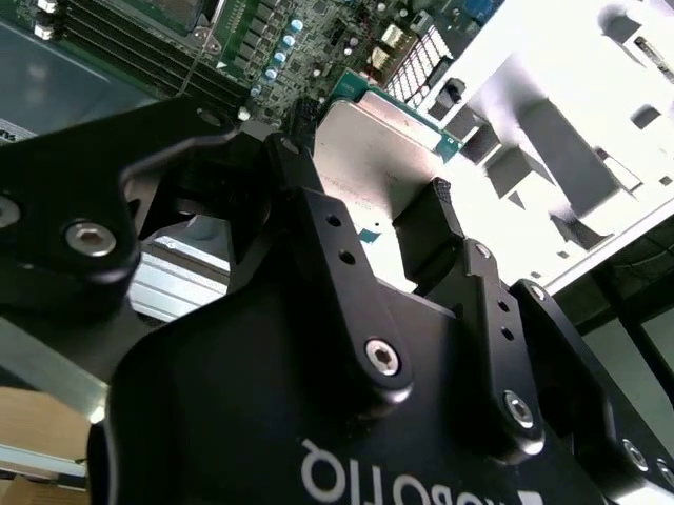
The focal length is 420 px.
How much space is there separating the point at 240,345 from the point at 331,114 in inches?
3.67

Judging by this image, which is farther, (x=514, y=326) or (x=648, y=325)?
(x=648, y=325)

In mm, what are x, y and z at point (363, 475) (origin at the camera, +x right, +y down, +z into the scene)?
(4, 33, 61)

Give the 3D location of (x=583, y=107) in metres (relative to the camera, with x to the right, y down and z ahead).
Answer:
(0.214, -0.123, 0.354)

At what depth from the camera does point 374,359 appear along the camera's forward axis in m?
0.07

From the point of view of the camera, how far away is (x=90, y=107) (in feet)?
1.09

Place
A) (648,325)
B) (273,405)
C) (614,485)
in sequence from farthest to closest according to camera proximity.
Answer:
(648,325) → (614,485) → (273,405)

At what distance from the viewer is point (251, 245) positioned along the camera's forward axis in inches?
4.20

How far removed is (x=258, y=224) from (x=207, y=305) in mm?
37

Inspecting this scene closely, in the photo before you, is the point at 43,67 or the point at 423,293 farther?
the point at 43,67

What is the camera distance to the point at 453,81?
0.18 m

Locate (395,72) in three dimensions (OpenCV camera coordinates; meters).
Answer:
(0.042, -0.125, 0.291)

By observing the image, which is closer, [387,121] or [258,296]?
[258,296]

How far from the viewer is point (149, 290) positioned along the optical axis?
0.54 meters

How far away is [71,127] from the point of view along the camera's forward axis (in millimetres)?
80

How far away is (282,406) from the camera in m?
0.06

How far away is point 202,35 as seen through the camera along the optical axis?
0.31 meters

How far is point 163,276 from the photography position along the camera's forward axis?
514 mm

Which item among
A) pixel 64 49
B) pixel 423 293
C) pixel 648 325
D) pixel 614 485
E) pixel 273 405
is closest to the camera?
pixel 273 405

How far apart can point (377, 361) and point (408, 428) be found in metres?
0.01

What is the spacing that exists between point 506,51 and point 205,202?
0.14m

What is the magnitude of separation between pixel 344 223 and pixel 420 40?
0.767ft

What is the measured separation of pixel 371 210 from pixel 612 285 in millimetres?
1734
